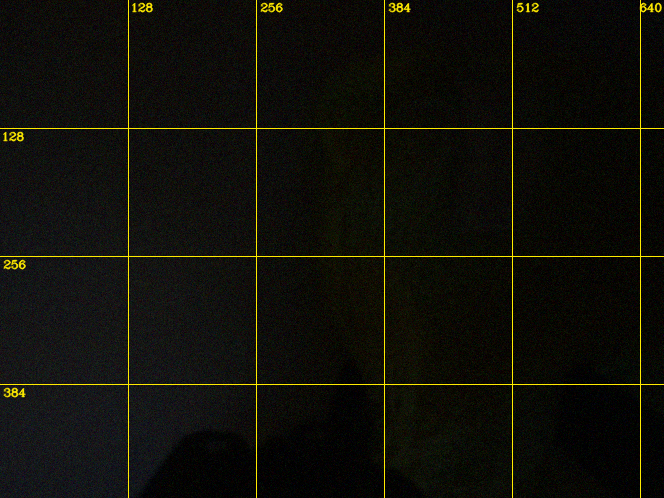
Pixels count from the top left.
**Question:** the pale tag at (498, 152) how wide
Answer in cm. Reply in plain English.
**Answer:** About 2.1 cm, judging by the image.

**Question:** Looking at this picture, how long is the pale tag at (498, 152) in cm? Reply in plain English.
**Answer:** I'd say 4.0 cm.

